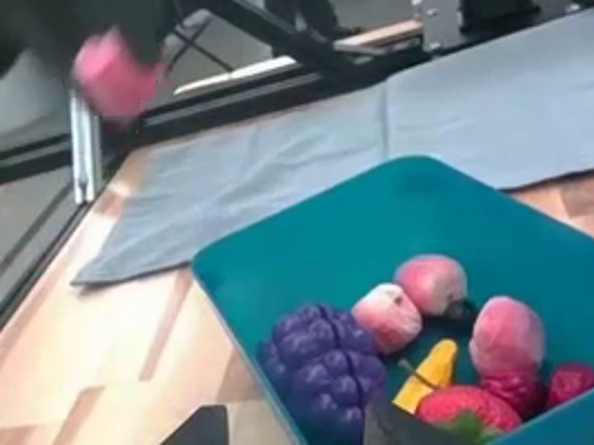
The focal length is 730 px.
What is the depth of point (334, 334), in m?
0.282
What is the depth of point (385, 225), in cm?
35.3
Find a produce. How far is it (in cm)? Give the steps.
Position in the image: (388, 314)
Edges: (369, 291), (408, 343)
Size in the image = √((408 − 369)² + (343 − 291)²) = 65 px
Physical size ≈ 2.9 cm
Distance = focal length × physical size ÷ size in the image = 730 × 2.9 ÷ 65 = 32.6 cm
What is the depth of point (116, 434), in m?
0.360
